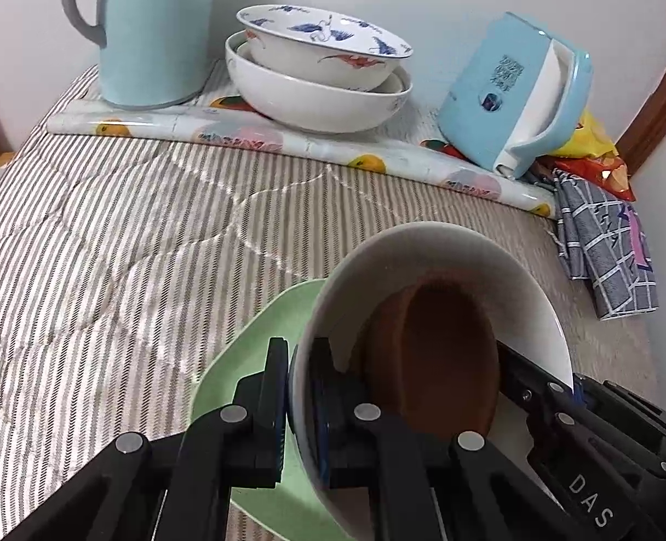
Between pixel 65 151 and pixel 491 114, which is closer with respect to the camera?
pixel 65 151

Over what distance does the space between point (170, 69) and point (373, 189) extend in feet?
0.775

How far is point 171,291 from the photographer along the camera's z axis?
0.207 metres

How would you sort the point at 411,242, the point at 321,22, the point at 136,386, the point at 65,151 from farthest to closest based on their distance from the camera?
the point at 321,22 → the point at 65,151 → the point at 136,386 → the point at 411,242

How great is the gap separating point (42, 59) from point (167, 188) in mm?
388

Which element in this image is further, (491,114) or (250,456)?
(491,114)

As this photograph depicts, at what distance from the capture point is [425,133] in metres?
0.398

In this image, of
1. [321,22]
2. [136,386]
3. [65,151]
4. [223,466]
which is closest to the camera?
[223,466]

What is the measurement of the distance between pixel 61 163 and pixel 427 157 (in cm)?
36.1

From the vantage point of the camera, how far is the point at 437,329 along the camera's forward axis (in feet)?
0.420

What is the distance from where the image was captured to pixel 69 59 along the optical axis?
0.998ft

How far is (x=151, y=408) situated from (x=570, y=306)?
0.419 meters

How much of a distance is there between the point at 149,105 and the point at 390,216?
267mm

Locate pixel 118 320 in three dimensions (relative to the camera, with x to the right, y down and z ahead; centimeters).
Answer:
(-13.8, 3.4, 18.6)

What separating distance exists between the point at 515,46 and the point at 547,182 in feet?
0.637

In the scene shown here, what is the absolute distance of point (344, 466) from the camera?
0.067 metres

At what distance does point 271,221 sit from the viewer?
0.259 metres

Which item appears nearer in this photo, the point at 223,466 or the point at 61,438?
the point at 223,466

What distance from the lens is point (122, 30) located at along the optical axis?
8.01 inches

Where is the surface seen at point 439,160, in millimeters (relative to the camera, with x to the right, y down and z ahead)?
(113, -113, 328)

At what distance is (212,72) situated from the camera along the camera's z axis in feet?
1.141

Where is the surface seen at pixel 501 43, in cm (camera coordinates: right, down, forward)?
(20.2, -25.4, 28.5)

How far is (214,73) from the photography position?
34.7 cm
